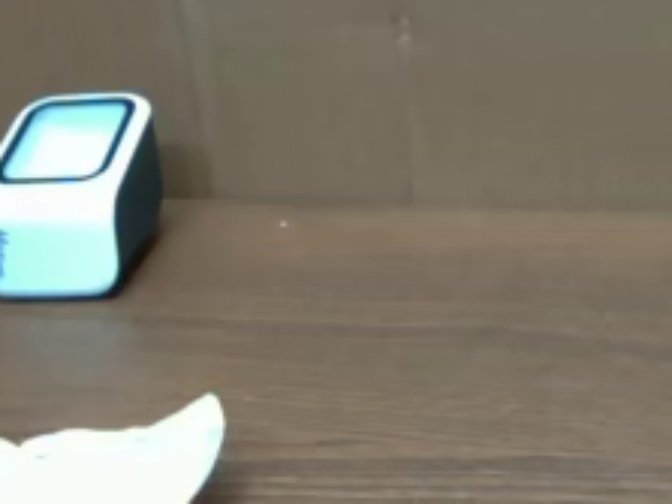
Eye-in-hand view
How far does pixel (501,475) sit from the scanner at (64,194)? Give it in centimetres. 30.4cm
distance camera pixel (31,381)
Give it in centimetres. 50.2cm
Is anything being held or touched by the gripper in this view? No, nothing can be seen being held or touched by a gripper.
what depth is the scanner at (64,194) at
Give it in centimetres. 56.4cm
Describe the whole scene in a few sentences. A dark brown wood-grain surface meets a plain brownish-grey wall or panel behind it. At the left stands a boxy device with a pale front, dark sides and a dark-rimmed window on its sloping top. A bright white shape with a curved, pointed tip pokes in at the bottom left, and the right side of the surface is empty.
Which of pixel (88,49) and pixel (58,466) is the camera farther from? pixel (88,49)
